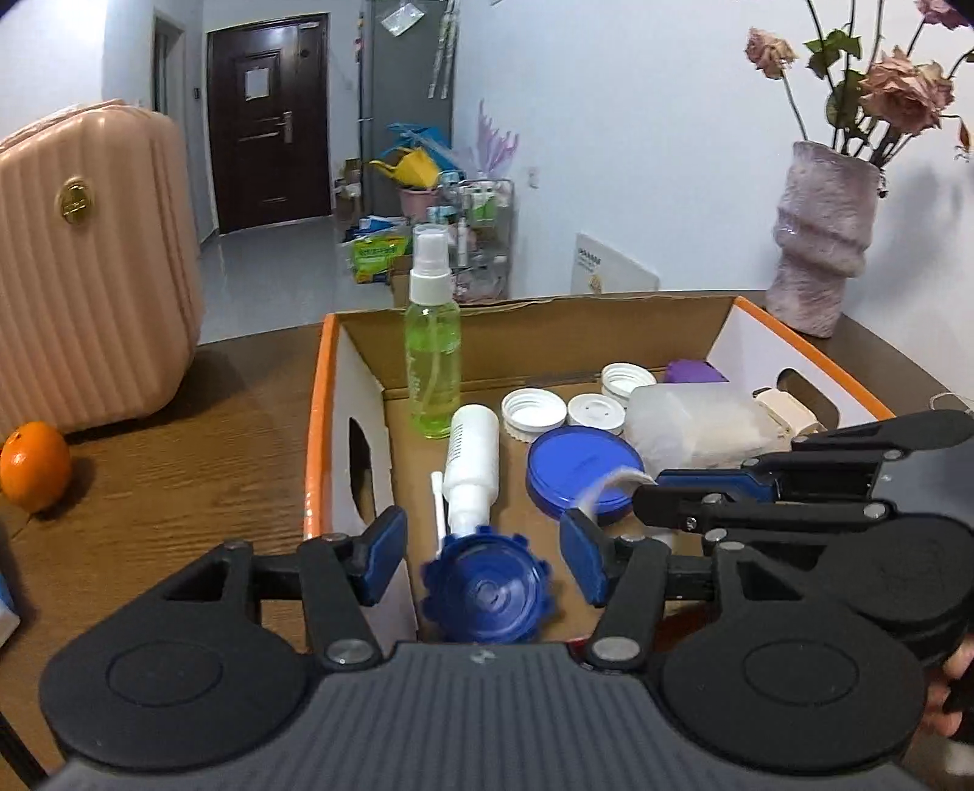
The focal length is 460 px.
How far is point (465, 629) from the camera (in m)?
0.143
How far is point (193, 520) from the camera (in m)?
0.217
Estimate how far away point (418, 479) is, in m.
0.256
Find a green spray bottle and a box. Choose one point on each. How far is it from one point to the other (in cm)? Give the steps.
Green spray bottle: at (431, 314), depth ≈ 24.1 cm
Box: at (370, 462), depth ≈ 22.5 cm
Gap across the image ≈ 8.4 cm
Depth gap = 24.1 − 22.5 = 1.6 cm
Total distance = √(gap across the image² + depth gap²) = √(8.4² + 1.6²) = 8.6 cm
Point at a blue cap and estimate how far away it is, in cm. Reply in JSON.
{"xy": [485, 583], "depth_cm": 15.3}
